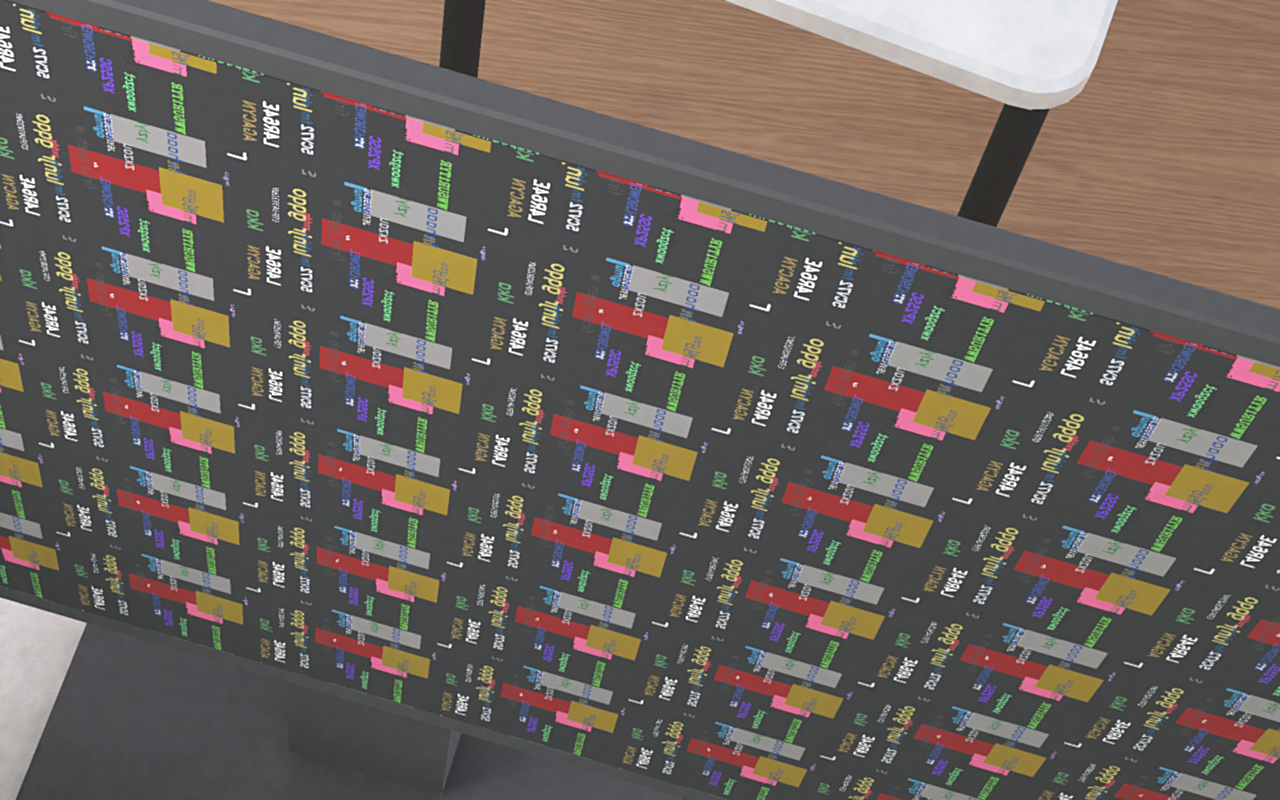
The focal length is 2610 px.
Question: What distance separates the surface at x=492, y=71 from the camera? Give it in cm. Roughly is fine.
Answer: 213cm

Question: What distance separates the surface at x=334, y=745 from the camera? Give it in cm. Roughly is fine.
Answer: 88cm

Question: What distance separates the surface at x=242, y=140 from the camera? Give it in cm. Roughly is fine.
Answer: 55cm

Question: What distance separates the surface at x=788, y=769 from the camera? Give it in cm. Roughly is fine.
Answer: 77cm

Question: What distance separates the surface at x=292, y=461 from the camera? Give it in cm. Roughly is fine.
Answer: 68cm

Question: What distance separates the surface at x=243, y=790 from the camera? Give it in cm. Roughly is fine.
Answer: 89cm

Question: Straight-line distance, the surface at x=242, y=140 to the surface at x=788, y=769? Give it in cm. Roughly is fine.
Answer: 30cm

